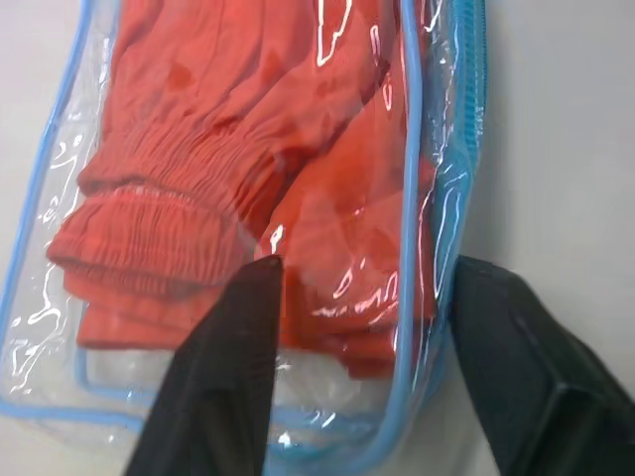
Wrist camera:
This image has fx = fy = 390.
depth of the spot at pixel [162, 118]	6 in
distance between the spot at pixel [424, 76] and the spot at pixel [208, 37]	3 in
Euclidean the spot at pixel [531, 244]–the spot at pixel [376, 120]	2 in
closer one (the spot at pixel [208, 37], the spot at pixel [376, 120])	the spot at pixel [376, 120]
